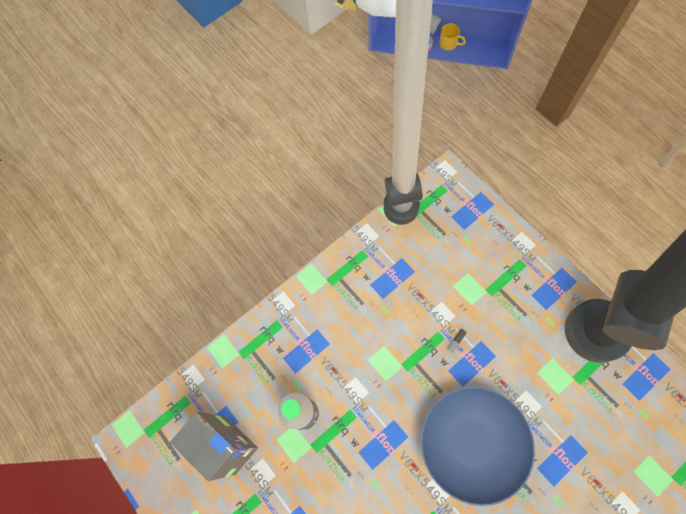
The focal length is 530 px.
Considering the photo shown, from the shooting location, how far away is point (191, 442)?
84.1 centimetres

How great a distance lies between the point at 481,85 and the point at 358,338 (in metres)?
1.664

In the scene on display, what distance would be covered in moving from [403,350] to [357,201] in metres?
1.199

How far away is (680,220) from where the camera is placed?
2.062m

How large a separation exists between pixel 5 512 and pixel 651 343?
3.374 feet

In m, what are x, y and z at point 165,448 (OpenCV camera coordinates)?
(-0.341, 0.367, 1.009)

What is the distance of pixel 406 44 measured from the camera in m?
0.686

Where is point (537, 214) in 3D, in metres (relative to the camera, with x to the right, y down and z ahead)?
(0.775, -0.169, 2.104)

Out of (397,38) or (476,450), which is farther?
(476,450)

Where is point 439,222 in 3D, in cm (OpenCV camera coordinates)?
(20.7, -7.4, 112.9)

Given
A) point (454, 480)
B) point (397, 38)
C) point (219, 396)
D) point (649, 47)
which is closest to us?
point (397, 38)

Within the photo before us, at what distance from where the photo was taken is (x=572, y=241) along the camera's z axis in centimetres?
206.0

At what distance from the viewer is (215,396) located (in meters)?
1.036

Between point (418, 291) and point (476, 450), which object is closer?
point (476, 450)

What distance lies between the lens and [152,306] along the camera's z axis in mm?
2070

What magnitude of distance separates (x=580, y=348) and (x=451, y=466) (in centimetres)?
32.9

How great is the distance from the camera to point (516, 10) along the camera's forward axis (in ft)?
6.663

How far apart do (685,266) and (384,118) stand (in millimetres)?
1784

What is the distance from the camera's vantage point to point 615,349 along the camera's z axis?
0.988m

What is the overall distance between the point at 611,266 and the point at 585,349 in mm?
1184

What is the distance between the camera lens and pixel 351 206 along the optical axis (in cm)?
216.3

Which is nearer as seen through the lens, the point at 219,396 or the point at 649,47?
the point at 219,396

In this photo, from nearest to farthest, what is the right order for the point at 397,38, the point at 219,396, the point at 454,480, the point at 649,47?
the point at 397,38 → the point at 454,480 → the point at 219,396 → the point at 649,47
